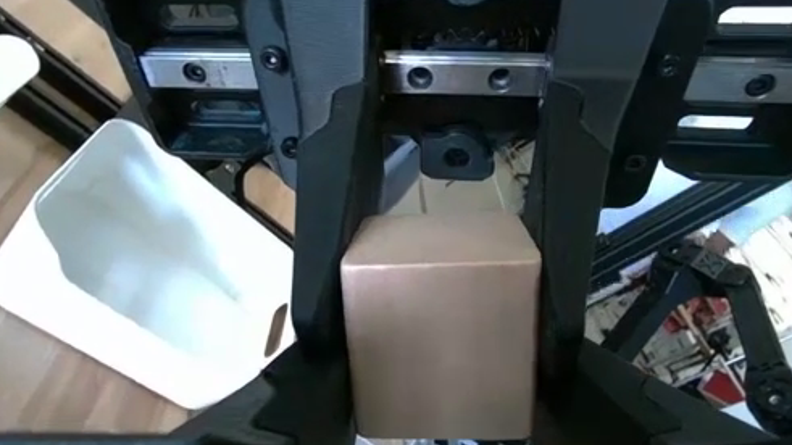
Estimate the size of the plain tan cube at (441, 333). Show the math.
True span ~ 4.1 cm
Endpoints: (441, 216), (441, 437)
Apparent span = 437 - 216 = 221 px
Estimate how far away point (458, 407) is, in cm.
9.0
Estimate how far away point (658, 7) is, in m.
0.10
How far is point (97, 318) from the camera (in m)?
0.33
